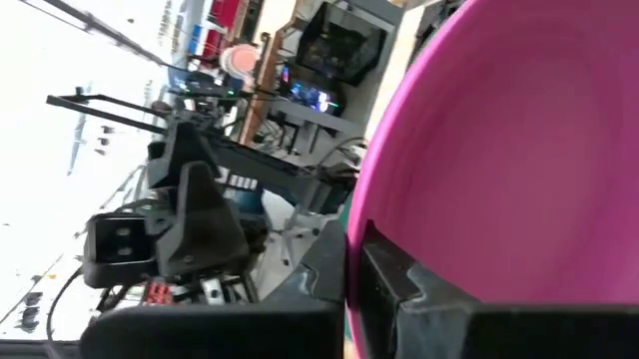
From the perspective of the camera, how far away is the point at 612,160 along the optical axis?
0.467ft

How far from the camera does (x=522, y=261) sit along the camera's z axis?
0.146 m

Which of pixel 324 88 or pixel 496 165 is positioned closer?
pixel 496 165

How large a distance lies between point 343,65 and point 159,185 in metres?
2.411

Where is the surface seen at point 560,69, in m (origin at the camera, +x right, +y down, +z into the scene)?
(0.095, -0.043, 0.126)

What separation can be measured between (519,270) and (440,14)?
56.6 cm

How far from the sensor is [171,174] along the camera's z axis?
0.249 metres

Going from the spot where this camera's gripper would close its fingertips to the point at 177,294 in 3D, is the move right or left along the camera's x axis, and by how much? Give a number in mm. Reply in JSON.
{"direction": "left", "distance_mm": 110}

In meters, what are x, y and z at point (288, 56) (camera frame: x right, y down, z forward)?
(-0.240, -0.977, 2.600)

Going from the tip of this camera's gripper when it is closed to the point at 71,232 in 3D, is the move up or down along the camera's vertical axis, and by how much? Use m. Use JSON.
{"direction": "down", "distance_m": 0.625}

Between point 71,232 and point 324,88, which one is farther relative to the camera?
point 71,232

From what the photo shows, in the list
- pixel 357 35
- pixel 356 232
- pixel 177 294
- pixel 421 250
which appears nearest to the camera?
pixel 356 232

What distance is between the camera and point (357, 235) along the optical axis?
9.1 cm

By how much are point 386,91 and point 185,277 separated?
605mm

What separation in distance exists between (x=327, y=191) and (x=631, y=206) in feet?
1.415

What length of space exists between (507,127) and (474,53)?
0.127ft

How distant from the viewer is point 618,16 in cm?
11.5

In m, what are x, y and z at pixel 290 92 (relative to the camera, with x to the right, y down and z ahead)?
(-0.214, -0.659, 2.497)

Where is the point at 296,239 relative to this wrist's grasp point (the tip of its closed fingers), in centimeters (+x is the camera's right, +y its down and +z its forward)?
(-18.9, 48.9, 254.3)

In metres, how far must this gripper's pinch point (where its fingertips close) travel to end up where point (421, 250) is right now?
0.041

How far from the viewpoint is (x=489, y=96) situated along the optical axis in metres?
0.122

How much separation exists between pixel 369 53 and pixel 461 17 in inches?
94.25

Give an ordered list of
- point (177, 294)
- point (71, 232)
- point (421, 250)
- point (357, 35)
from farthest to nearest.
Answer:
point (71, 232)
point (357, 35)
point (177, 294)
point (421, 250)

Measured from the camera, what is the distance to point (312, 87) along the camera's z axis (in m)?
2.604

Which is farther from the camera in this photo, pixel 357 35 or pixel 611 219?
pixel 357 35

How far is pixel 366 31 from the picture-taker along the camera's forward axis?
2268mm

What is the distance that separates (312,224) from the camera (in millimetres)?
2491
